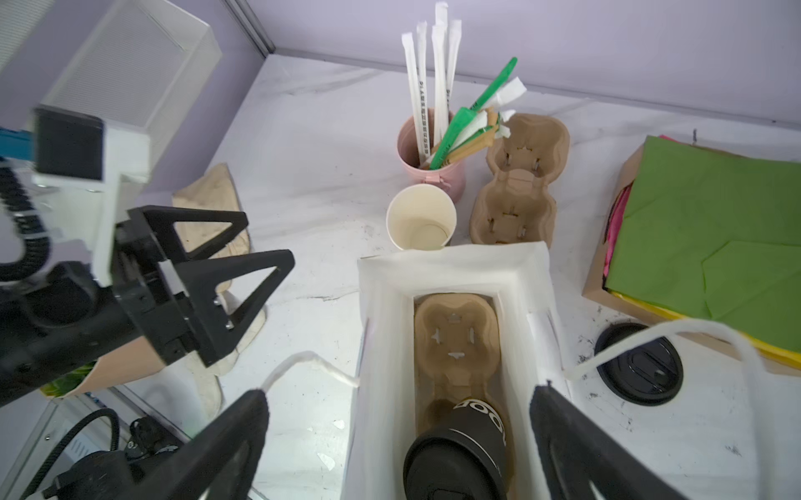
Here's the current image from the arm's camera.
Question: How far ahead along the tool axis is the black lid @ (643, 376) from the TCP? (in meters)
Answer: 0.164 m.

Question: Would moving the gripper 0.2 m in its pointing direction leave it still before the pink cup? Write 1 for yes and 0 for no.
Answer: 1

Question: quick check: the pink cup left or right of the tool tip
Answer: Right.

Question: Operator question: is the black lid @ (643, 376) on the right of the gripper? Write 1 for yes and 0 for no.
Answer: 1

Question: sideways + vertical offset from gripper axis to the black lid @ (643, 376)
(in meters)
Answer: 0.295 m to the right, 0.194 m down.

